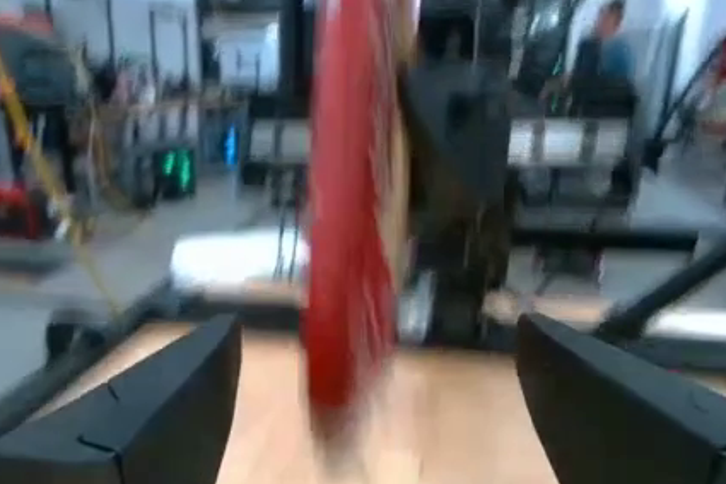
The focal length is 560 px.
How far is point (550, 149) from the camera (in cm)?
23.6
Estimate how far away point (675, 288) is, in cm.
55.0
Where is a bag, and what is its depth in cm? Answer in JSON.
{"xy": [12, 209], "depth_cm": 383.9}
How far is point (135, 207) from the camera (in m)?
5.021
